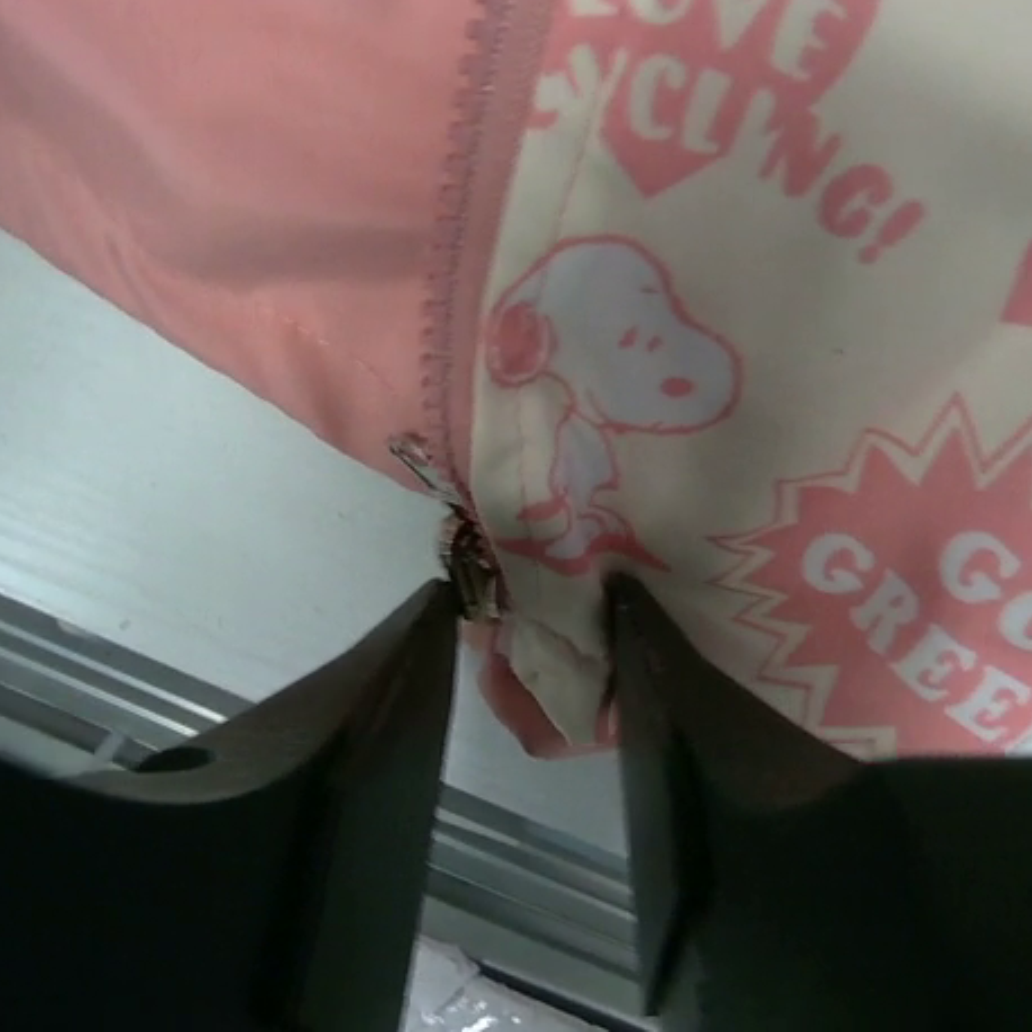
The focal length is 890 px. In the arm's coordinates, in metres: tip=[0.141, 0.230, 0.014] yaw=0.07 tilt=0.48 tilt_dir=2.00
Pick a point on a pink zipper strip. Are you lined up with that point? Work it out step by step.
Pink zipper strip: at (472, 199)
Going straight down, the gripper lands at: (535, 603)
Error right in the picture ≈ -0.005 m
Error up in the picture ≈ 0.066 m
Picture right, in the arm's axes = (cos(yaw), sin(yaw)) = (cos(0.07), sin(0.07)) = (0.998, 0.070)
Picture up, in the arm's axes = (-sin(yaw), cos(yaw)) = (-0.070, 0.998)
Move = error right * picture right + error up * picture up = -0.005 * (0.998, 0.070) + 0.066 * (-0.070, 0.998) = (-0.010, 0.066) m
Target = tip + move = (0.141, 0.230) + (-0.010, 0.066) = (0.131, 0.296) m
Length of the move = sqrt((-0.010)^2 + 0.066^2) = 0.067 m
Lined up (within 0.02 m)? 0.067 >= 0.02, so no
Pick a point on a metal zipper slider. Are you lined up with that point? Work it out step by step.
Metal zipper slider: at (460, 559)
Going straight down, the gripper lands at: (535, 603)
Error right in the picture ≈ -0.009 m
Error up in the picture ≈ 0.013 m
Picture right, in the arm's axes = (cos(yaw), sin(yaw)) = (cos(0.07), sin(0.07)) = (0.998, 0.070)
Picture up, in the arm's axes = (-sin(yaw), cos(yaw)) = (-0.070, 0.998)
Move = error right * picture right + error up * picture up = -0.009 * (0.998, 0.070) + 0.013 * (-0.070, 0.998) = (-0.010, 0.012) m
Target = tip + move = (0.141, 0.230) + (-0.010, 0.012) = (0.131, 0.242) m
Length of the move = sqrt((-0.010)^2 + 0.012^2) = 0.016 m
Lined up (within 0.02 m)? 0.016 < 0.02, so yes
